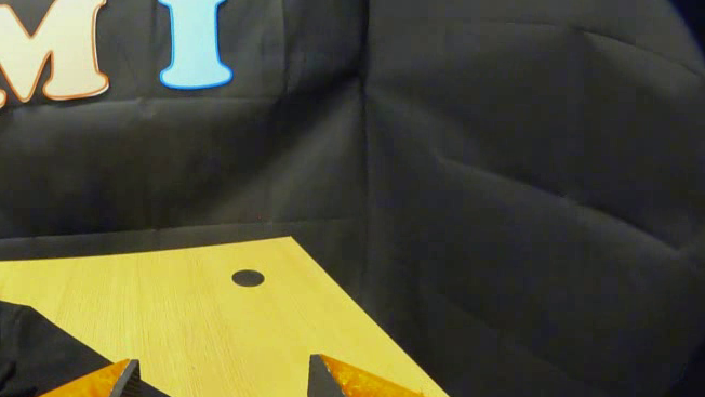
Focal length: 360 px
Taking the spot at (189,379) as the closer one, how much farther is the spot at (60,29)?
about 25.1 centimeters
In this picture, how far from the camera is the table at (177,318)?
about 38.1 centimeters
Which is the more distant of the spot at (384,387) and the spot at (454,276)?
the spot at (454,276)
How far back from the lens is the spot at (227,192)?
about 88.1 centimeters
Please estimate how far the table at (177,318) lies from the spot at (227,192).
about 54.7 centimeters
